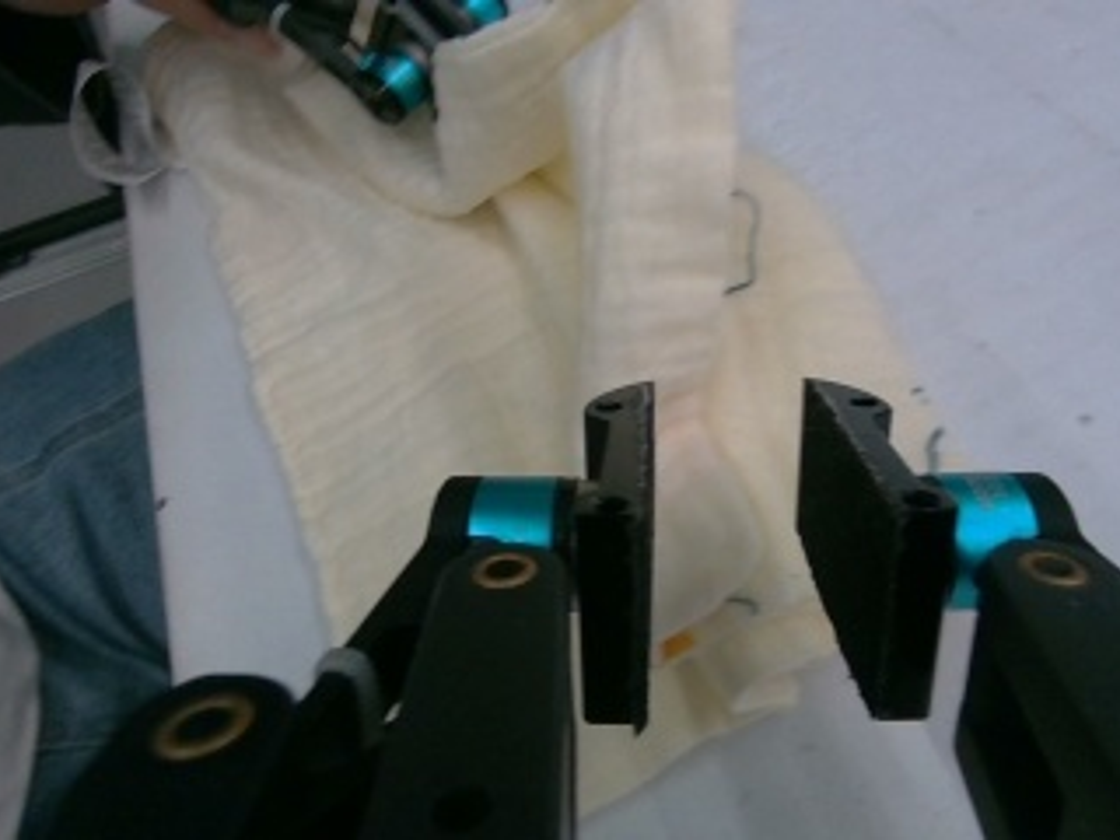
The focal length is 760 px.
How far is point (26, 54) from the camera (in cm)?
26.3
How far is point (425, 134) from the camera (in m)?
0.228
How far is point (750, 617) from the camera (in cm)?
14.6
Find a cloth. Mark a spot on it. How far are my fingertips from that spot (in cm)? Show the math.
Where the fingertips would meet: pixel (710, 463), depth ≈ 11.2 cm
Cloth: pixel (488, 257), depth ≈ 21.5 cm
Ahead = object depth − fingertip depth = 21.5 − 11.2 = 10.3 cm
Right of the fingertips ≈ -5.4 cm
Down from the fingertips ≈ -5.2 cm
Straight-line distance = √(ahead² + right² + down²) = √(10.3² + (-5.4)² + (-5.2)²) = 12.7 cm
